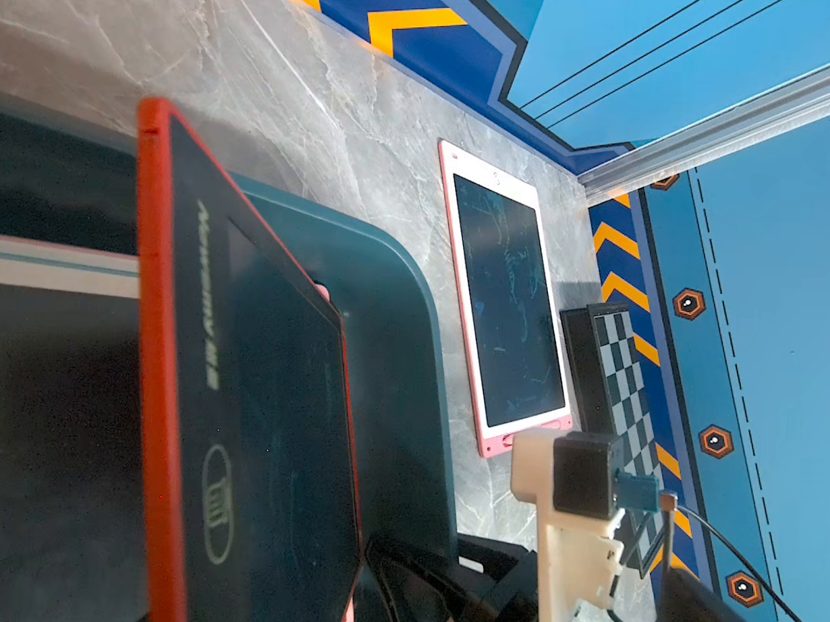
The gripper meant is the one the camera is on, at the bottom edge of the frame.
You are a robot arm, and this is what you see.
Is the pink-framed tablet seen at 509,306 positioned to the left or right of the gripper in this frame? Use a full sentence.
To reach the pink-framed tablet seen at 509,306, the hand has to go right.
What advance is still needed to bring the fingertips level with the pink-framed tablet seen at 509,306? A rough figure will do. Use a full sentence.
The forward distance from the fingertips along the approach axis to the pink-framed tablet seen at 509,306 is 382 millimetres.
